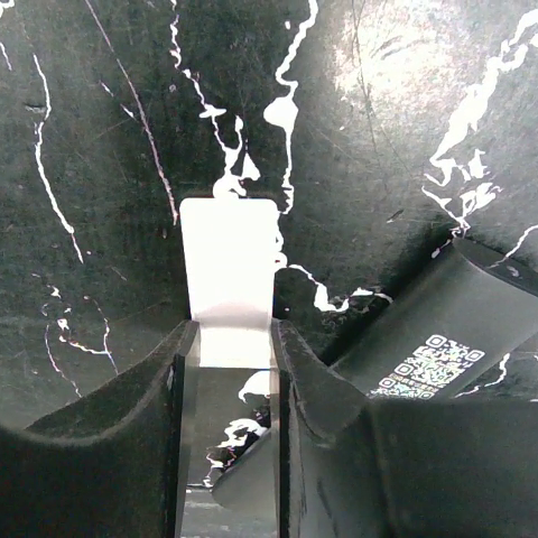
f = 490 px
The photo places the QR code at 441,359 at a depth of 14 cm.
